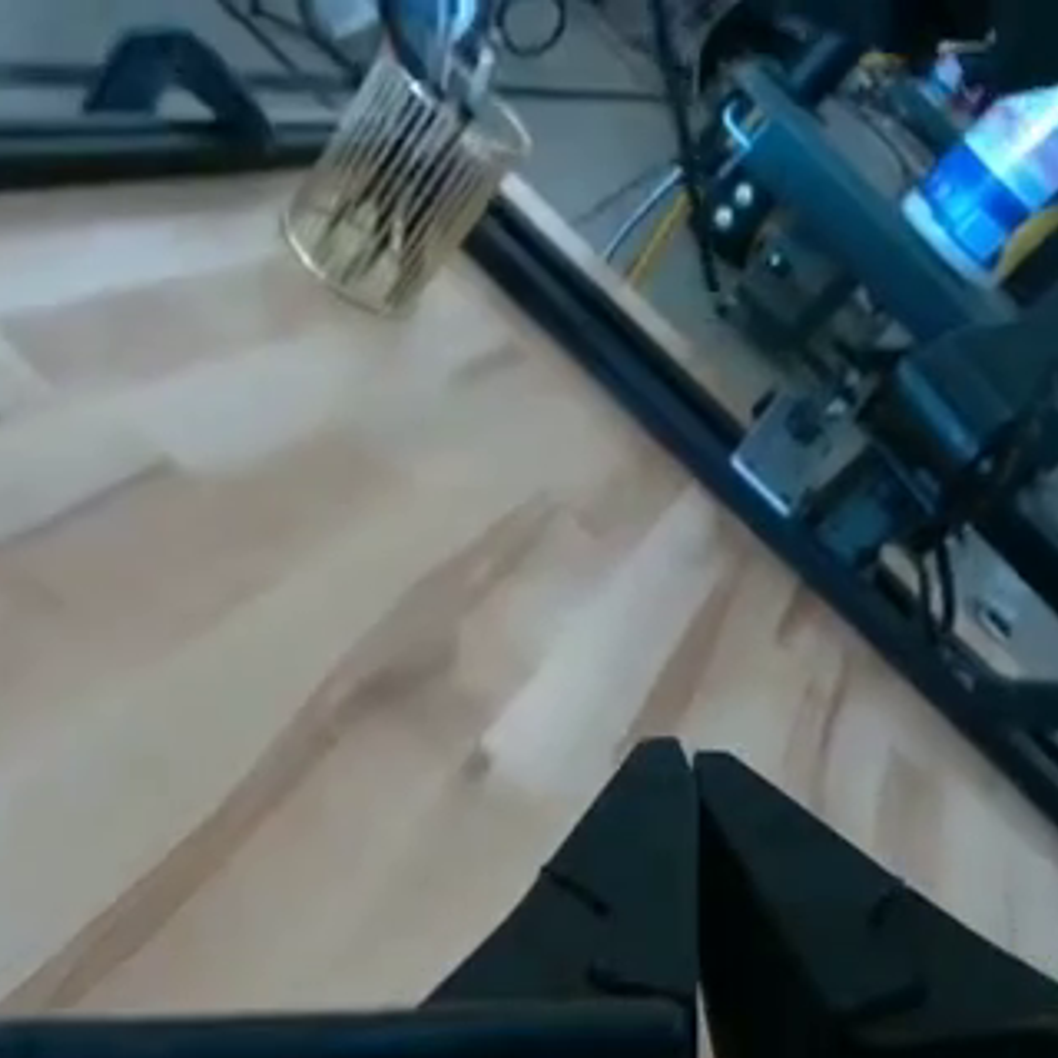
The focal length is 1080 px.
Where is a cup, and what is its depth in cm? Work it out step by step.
Position in the image: (406, 184)
Opposite edges: (338, 293), (462, 86)
Span in the image = √((462 − 338)² + (293 − 86)²) = 241 px
Actual span ≈ 11.1 cm
Depth = focal length × actual span / span in the image = 1080 × 11.1 / 241 = 49.7 cm
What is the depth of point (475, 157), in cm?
49.0
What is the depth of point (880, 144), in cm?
98.9
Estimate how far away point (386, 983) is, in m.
0.29
